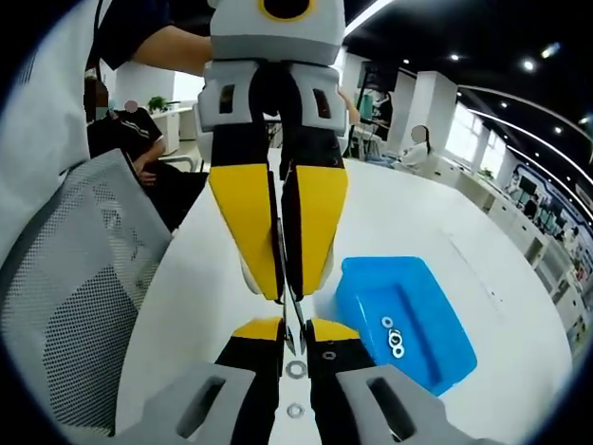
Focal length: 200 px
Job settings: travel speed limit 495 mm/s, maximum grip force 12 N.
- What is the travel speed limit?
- 495 mm/s
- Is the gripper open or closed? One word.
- Closed
- Of the two, the container near x=419, y=291 and the spot at pixel x=275, y=323, which one is farther back? Answer in a sentence.
- The container near x=419, y=291 is deeper.
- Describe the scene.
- Grippers with yellow and black fingers meet over a white table, where small metal rings lie near and inside a blue bin. A grey mesh chair is at the left, and people sit in the bright office behind. The ceiling is dark with lights in it.
- How far back from the lens is the spot at pixel x=448, y=156, in cm? Answer in a sentence.
- I'd estimate 334.6 cm.
- Taking the spot at pixel x=343, y=294 as the reference, how far behind it is the spot at pixel x=351, y=92 in depth, in cm? Tell me briefly.
- About 320.5 cm.
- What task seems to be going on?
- Small metal rings are being handled, apparently to sort them into or out of a blue bin.
